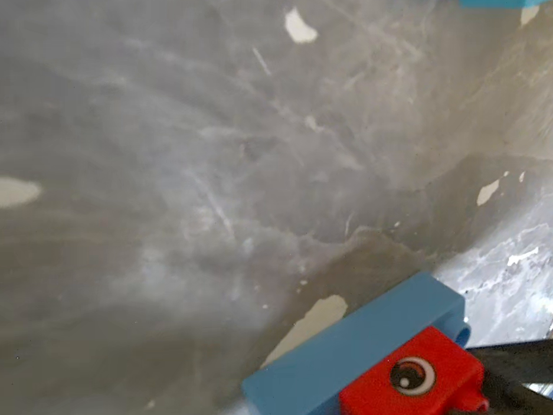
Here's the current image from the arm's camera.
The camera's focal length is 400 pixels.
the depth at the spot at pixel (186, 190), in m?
0.082 meters

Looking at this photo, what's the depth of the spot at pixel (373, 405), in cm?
8.7 centimeters

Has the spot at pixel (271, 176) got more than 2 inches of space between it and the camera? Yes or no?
Yes

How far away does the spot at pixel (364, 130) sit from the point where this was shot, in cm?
9.6 centimeters

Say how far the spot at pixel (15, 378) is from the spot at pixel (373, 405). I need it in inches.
2.6 inches

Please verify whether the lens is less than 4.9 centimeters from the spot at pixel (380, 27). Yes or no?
No

